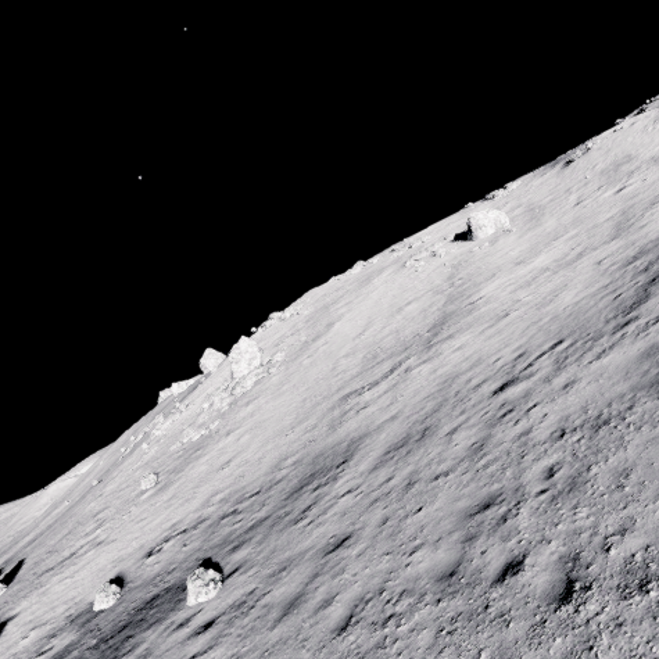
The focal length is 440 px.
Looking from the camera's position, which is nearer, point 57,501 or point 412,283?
point 412,283

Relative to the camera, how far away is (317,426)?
21712mm

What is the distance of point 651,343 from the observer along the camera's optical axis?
10.5m

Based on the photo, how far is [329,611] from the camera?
8702 millimetres

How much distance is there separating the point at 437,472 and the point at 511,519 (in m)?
3.34

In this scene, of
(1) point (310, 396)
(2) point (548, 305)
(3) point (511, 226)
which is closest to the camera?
(2) point (548, 305)

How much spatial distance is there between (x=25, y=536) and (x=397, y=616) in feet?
219

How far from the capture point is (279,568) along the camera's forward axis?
11626 mm

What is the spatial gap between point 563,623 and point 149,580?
52.1 feet

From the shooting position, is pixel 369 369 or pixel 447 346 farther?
pixel 369 369

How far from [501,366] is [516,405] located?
340cm

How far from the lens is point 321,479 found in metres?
15.7

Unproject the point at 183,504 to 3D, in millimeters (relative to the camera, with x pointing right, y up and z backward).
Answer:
(-7460, -9089, -23103)

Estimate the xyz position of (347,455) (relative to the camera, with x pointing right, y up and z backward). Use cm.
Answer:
(70, -470, -1623)

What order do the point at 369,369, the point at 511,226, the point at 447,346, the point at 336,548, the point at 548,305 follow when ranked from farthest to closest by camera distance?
the point at 511,226 > the point at 369,369 > the point at 447,346 > the point at 548,305 > the point at 336,548

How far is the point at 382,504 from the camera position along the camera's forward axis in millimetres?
11406

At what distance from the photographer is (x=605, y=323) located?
13158mm

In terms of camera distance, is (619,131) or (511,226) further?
(619,131)

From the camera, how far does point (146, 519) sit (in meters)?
24.5

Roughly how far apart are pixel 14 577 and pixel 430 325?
3320cm

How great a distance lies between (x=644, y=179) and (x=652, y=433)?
86.6 ft

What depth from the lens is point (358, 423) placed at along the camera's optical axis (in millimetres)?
18754

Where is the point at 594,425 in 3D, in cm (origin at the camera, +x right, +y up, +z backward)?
(554, -202, -892)
